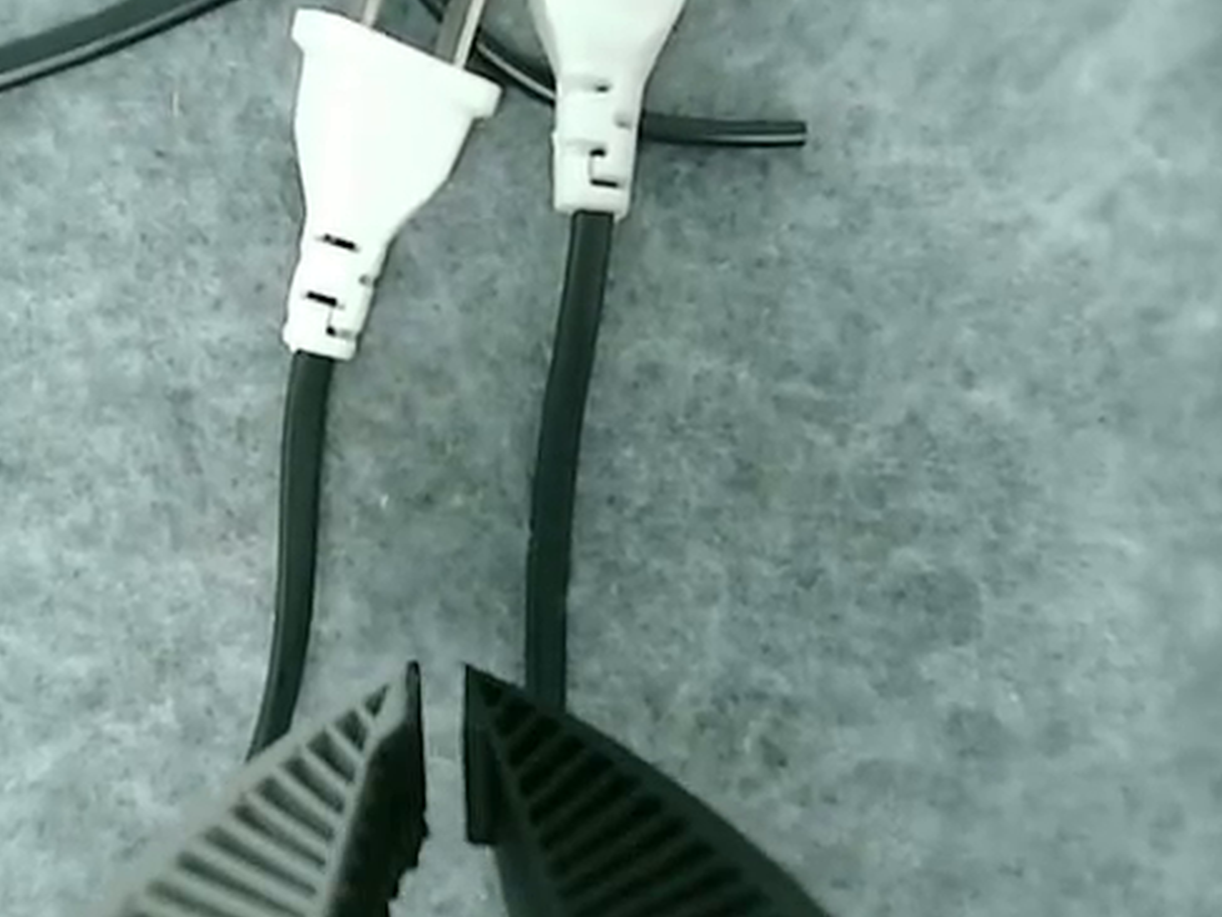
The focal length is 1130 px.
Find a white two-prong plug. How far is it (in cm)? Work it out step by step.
Position in the image: (376, 141)
Endpoints: (295, 127), (466, 133)
Size in the image = √((466 − 295)² + (133 − 127)²) = 171 px
Physical size ≈ 1.7 cm
Depth = focal length × physical size / size in the image = 1130 × 1.7 / 171 = 11.2 cm
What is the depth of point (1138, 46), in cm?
11.9
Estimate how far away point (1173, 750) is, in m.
0.132
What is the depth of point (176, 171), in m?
0.121
